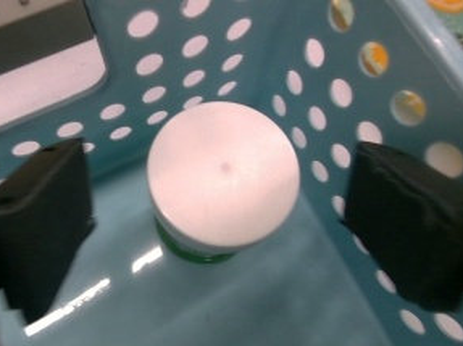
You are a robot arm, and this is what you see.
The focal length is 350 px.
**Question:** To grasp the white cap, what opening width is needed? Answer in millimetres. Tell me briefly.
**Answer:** About 40 millimetres across.

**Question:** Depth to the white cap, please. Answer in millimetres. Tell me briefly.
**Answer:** About 93 millimetres.

